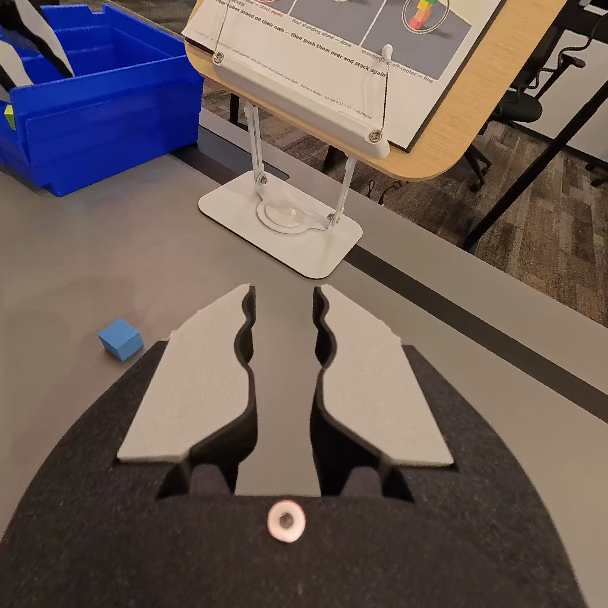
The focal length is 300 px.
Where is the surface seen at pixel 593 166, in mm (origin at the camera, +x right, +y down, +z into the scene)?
(2922, -1388, 3347)

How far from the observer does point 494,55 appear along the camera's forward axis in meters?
0.296

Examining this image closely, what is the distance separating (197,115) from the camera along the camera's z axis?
0.514 m

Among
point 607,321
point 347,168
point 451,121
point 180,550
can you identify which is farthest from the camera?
point 607,321

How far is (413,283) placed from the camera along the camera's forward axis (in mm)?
458

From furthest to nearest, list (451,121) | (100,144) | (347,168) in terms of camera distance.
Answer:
(100,144), (347,168), (451,121)

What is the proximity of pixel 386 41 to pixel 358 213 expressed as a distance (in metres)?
0.247

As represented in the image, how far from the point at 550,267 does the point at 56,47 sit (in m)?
2.497

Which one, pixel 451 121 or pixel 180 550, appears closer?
pixel 180 550

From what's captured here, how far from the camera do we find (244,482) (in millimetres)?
246

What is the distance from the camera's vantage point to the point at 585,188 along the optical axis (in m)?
3.032

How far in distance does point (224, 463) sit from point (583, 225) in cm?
333.2

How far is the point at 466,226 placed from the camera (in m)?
2.079

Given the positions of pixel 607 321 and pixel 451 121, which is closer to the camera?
pixel 451 121

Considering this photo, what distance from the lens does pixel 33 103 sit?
0.303 metres

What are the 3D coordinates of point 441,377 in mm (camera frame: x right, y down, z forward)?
(37, 20, 84)

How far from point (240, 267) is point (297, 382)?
171mm

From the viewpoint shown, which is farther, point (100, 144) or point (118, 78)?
point (100, 144)

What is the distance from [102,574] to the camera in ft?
0.131

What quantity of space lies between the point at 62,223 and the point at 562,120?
4.544 metres

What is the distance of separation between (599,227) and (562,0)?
10.185 feet

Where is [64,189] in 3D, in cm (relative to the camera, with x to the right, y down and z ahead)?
(-31.9, -15.1, 38.3)

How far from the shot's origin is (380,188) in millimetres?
2114
